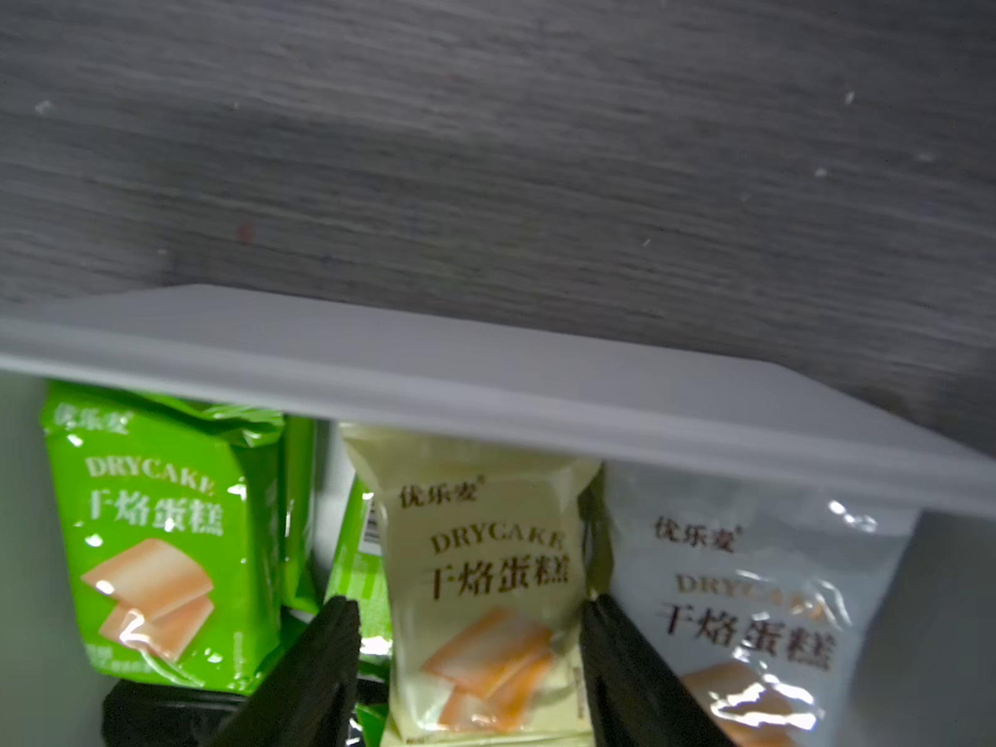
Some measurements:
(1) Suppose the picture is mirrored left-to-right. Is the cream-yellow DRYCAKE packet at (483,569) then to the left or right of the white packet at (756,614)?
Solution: right
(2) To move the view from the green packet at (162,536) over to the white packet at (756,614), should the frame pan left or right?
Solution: right
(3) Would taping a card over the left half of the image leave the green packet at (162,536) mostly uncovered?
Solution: no
